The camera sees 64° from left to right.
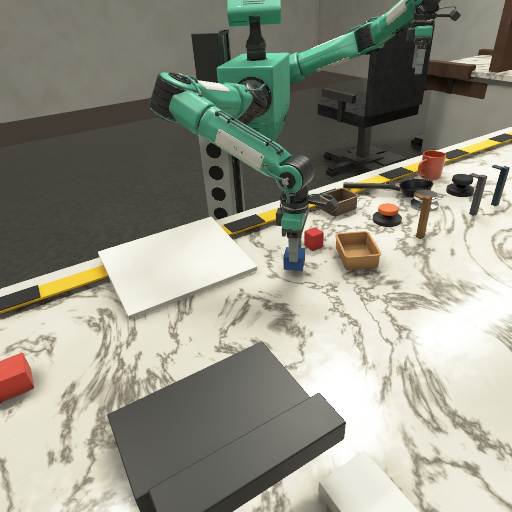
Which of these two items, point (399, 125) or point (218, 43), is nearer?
point (218, 43)

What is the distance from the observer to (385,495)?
56.8cm

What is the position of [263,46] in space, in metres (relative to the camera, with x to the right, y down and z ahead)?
(0.027, -0.751, 1.458)

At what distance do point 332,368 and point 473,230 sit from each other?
0.702m

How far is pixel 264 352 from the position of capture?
0.764m

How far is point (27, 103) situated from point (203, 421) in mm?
6500

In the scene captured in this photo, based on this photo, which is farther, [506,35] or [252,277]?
[506,35]

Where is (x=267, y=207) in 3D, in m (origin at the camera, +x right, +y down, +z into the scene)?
(0.039, -0.165, 1.380)

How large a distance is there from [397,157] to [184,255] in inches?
118.14

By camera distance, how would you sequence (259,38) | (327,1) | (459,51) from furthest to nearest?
(327,1), (459,51), (259,38)

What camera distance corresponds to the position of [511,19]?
2.853m

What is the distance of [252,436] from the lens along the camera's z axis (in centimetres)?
54.0

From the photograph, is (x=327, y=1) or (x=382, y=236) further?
(x=327, y=1)

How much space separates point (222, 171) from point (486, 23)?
16.933 feet

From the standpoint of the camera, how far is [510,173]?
1529mm

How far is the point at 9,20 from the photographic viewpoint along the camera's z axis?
527.3 centimetres

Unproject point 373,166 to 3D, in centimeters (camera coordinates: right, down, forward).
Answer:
(99.8, -76.0, 345.2)

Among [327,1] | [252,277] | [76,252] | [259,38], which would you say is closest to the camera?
[252,277]

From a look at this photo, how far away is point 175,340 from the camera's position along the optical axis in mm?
888

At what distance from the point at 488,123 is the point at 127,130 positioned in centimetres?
393.7

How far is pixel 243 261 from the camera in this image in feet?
3.600

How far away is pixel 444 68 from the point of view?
10.823ft

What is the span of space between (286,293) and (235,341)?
7.77 inches
